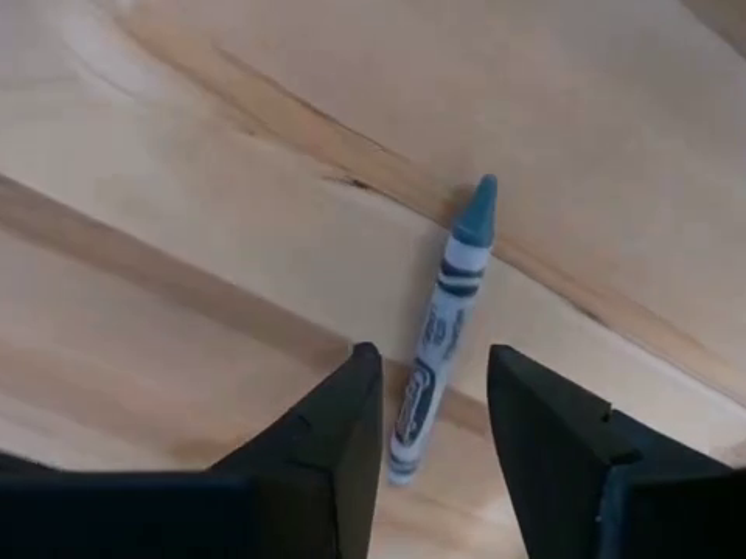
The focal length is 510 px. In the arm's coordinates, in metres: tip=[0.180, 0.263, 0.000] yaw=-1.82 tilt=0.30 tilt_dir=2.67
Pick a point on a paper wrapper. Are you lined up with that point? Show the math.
Paper wrapper: pixel (443, 323)
Where the gripper would land: (444, 349)
Gap right in the image ≈ 0.000 m
Gap up in the image ≈ 0.008 m
Image right, in the arm's axes = (cos(yaw), sin(yaw)) = (cos(-1.82), sin(-1.82)) = (-0.247, -0.969)
Image up, in the arm's axes = (-sin(yaw), cos(yaw)) = (0.969, -0.247)
Move = gap right · image right + gap up · image up = 0.000 · (-0.247, -0.969) + 0.008 · (0.969, -0.247) = (0.008, -0.002) m
Target = tip + move = (0.180, 0.263) + (0.008, -0.002) = (0.188, 0.261) m
Distance to move = √(0.008² + (-0.002)²) = 0.008 m
Lined up (within 0.02 m)? 0.008 < 0.02, so yes
